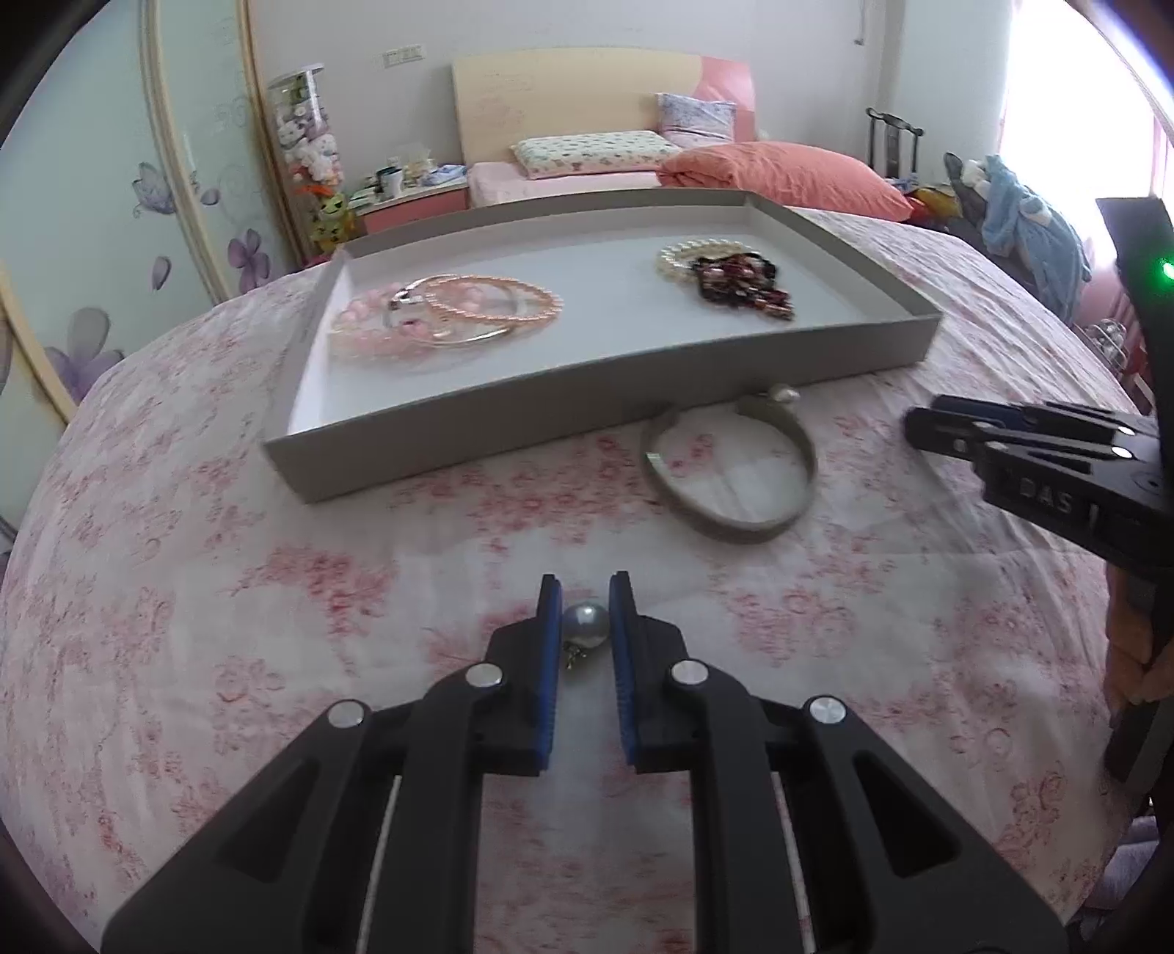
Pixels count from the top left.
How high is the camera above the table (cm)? 12.3 cm.
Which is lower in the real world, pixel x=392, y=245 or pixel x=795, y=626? Pixel x=795, y=626.
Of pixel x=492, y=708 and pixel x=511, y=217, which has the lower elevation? Pixel x=511, y=217.
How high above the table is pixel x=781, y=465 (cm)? 0.0 cm.
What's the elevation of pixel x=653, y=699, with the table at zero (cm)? 4.5 cm.
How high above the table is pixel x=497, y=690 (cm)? 4.8 cm.
